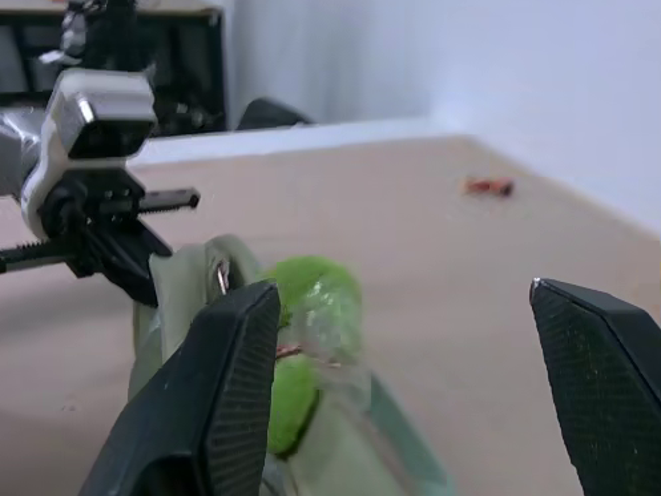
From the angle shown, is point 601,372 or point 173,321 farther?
point 173,321

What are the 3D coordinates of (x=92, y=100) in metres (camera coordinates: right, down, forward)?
(-0.123, -0.077, 0.274)

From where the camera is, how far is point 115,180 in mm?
314

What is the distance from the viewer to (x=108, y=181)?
31.0cm

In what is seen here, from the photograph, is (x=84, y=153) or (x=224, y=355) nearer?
(x=224, y=355)

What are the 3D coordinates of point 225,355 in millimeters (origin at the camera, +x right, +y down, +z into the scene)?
(-14, 14, 71)

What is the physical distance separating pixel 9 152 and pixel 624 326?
0.374 meters

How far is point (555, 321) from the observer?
3.60 inches

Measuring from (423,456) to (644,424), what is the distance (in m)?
0.285

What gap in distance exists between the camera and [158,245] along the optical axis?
305 millimetres

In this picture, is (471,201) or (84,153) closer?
(84,153)

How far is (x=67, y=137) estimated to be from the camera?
0.283 meters

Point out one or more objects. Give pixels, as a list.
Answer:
- keychain [310,322]

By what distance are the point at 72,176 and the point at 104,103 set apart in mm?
49

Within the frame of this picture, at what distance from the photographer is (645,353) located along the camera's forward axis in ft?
0.223

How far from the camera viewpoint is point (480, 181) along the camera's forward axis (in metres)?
0.751

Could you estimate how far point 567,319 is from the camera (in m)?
0.086
